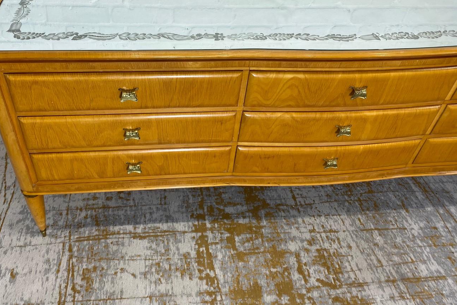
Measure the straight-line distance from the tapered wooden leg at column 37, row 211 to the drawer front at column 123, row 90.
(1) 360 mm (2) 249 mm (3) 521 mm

3

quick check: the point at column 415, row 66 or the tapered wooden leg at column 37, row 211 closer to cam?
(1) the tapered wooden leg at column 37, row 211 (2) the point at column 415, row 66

2

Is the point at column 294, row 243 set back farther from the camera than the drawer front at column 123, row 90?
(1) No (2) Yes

2

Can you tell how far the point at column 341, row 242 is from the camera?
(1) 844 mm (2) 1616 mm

2

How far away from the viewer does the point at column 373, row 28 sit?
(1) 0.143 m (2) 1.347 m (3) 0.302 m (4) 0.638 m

2

